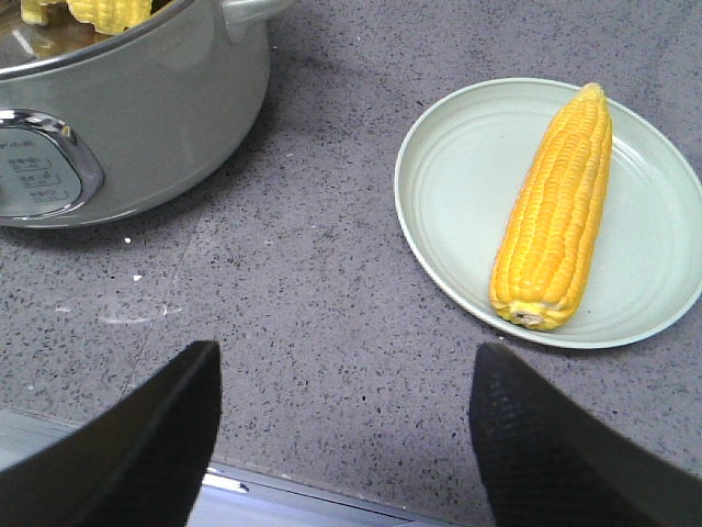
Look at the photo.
the spot at (x=9, y=115) depth from viewpoint (centimeters): 23.5
Euclidean distance the spot at (x=425, y=475) to the spot at (x=81, y=156) (centimeters): 23.4
3D distance between the grey-green electric pot at (x=143, y=120) and the spot at (x=397, y=171) (centimeters): 15.1
the spot at (x=642, y=220) or the grey-green electric pot at (x=143, y=120) farther away: spot at (x=642, y=220)
depth at the spot at (x=397, y=171) (centimeters): 34.1
the spot at (x=425, y=475) z-depth (centimeters): 28.4
